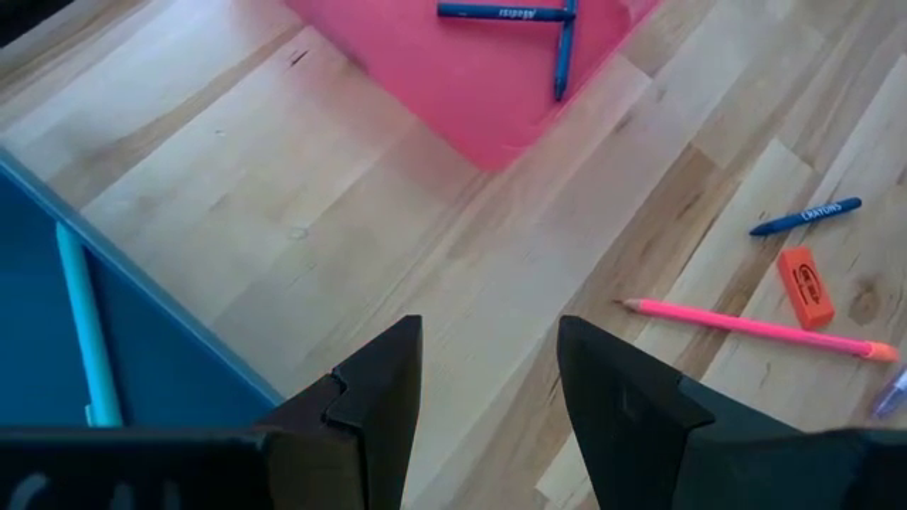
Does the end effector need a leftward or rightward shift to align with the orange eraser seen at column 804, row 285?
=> Pretty sure it's right.
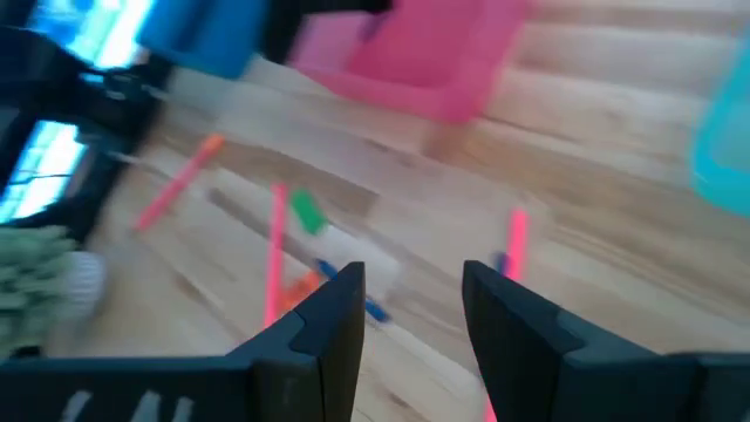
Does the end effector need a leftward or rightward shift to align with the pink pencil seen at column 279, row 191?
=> Pretty sure it's left.
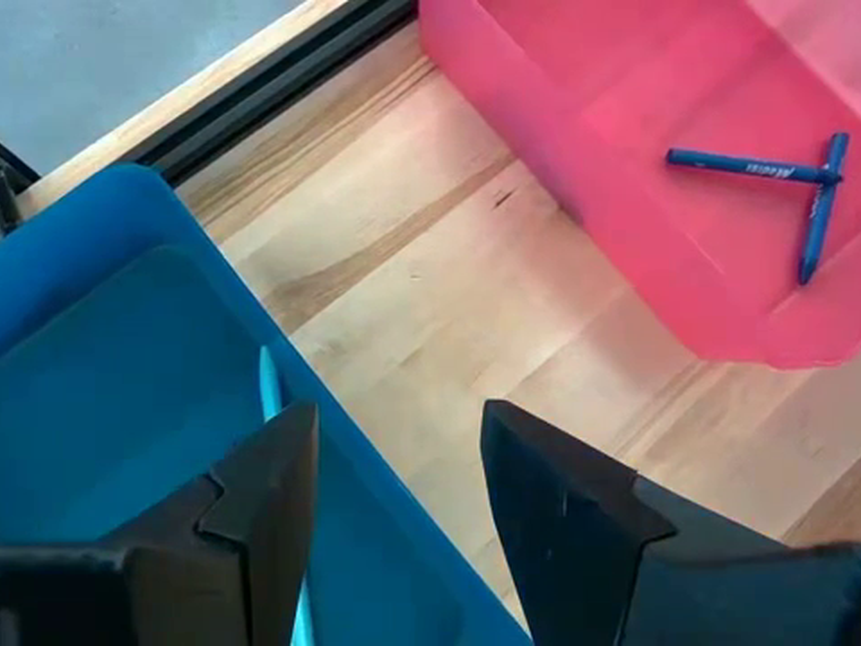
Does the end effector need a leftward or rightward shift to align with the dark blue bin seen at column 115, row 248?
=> Pretty sure it's left.
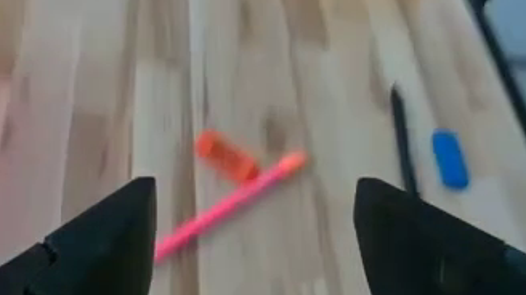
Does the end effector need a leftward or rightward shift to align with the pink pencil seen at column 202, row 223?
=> Pretty sure it's left.
